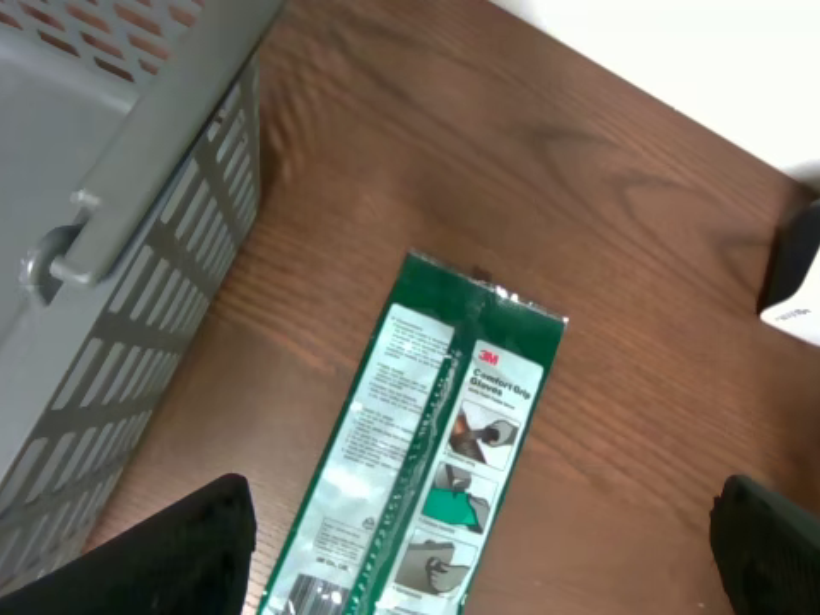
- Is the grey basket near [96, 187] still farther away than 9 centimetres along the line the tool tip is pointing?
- No
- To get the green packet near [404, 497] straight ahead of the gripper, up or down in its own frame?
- Down
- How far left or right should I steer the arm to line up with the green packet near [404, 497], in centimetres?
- 5.5 centimetres to the left
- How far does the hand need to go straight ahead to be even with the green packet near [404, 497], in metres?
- 0.225 metres
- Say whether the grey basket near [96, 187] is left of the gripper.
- Yes
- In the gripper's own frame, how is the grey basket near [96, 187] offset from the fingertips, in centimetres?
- 9.5 centimetres to the left / 3.9 centimetres up / 6.5 centimetres forward
